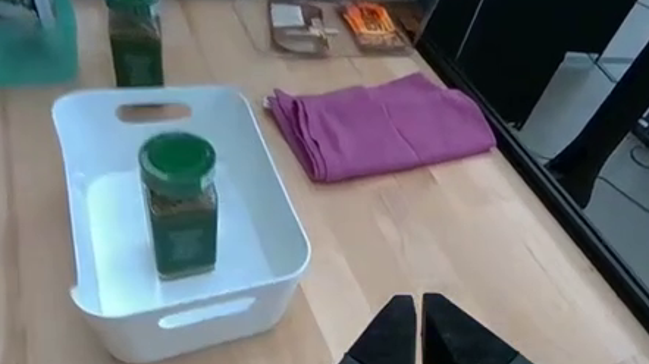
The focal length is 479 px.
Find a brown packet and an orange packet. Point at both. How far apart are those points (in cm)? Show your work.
Brown packet: pixel (291, 18), depth ≈ 56.2 cm
Orange packet: pixel (369, 18), depth ≈ 58.2 cm
Difference in the image plane ≈ 9.3 cm
Depth difference = 58.2 - 56.2 = 2.0 cm
Straight-line distance = sqrt(difference in the image plane^2 + depth difference^2) = sqrt(9.3^2 + 2.0^2) = 9.5 cm
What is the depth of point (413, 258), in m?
0.43
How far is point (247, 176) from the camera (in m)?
0.40
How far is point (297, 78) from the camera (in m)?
0.56
